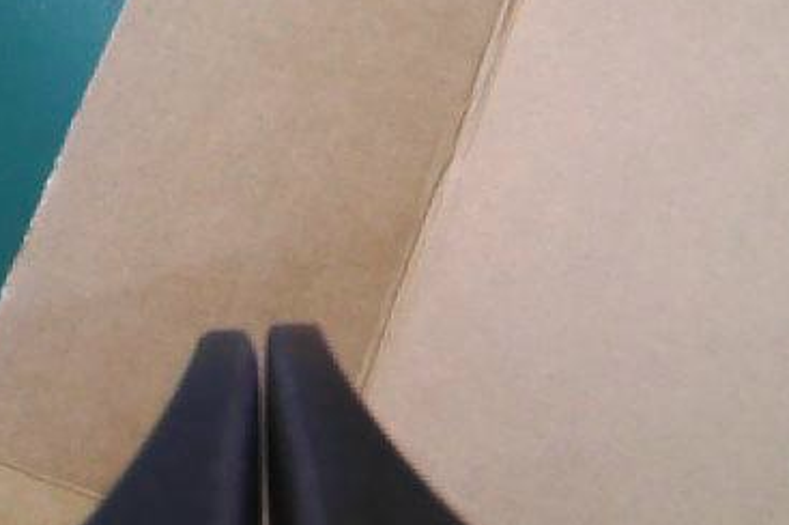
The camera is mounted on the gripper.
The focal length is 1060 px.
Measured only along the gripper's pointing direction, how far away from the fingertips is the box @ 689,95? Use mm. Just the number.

160

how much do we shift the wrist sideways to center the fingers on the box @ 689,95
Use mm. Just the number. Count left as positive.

-114

